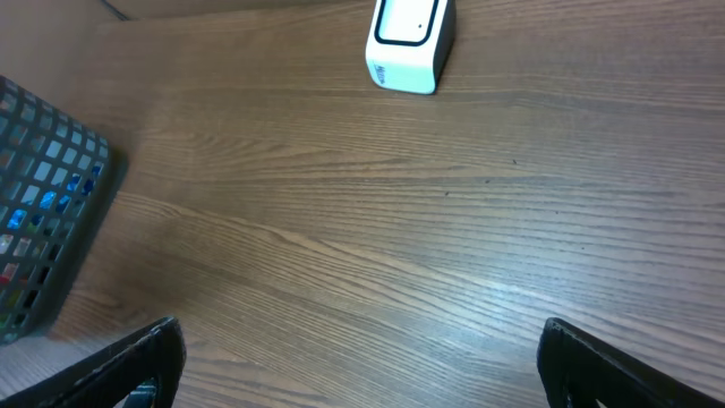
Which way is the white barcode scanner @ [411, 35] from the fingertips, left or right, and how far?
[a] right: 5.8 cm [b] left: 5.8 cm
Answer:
a
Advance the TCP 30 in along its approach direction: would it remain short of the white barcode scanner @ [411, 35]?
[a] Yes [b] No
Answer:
b
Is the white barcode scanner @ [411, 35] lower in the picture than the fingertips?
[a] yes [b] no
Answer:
b
